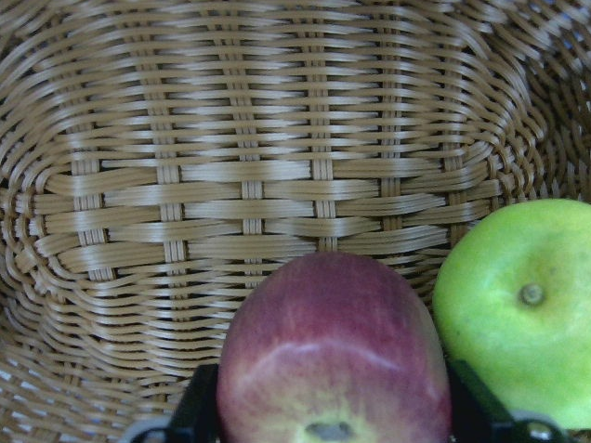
1. Quick one: depth of point (456, 412), in centimeters? Just the number.
14.3
2. i need the depth for point (321, 305)
[centimeters] Just the number.
12.9
3. Point (525, 19) further away than point (482, 345)?
Yes
4. What is the distance between point (482, 345) and point (321, 305), measured point to point, in centimeters? Just the number.
6.5
